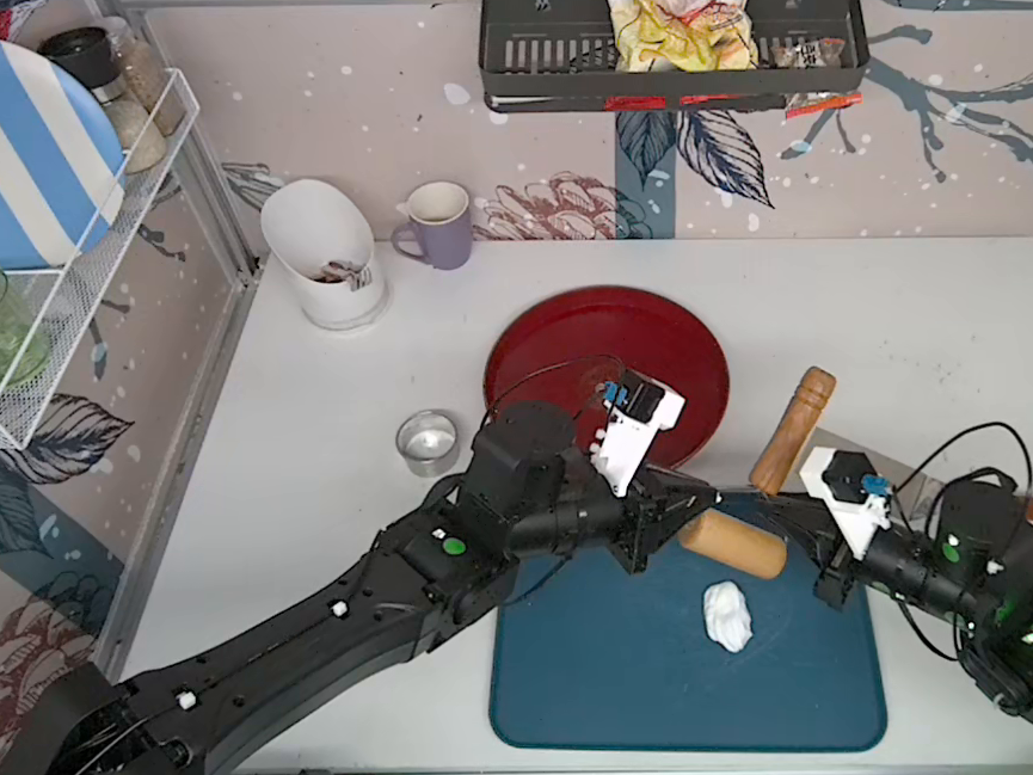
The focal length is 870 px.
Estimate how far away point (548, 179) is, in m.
1.212
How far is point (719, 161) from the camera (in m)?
1.194
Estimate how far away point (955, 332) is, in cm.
114.6
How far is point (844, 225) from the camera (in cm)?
126.6
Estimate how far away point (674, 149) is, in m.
1.180
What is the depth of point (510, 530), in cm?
60.6
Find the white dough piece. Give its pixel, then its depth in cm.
(727, 617), 87.3 cm
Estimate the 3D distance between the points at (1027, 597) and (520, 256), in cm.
81.3
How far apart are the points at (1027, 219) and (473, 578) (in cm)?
101.3
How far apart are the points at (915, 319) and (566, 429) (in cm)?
70.4
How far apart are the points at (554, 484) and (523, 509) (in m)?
0.028
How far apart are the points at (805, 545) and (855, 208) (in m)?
0.632
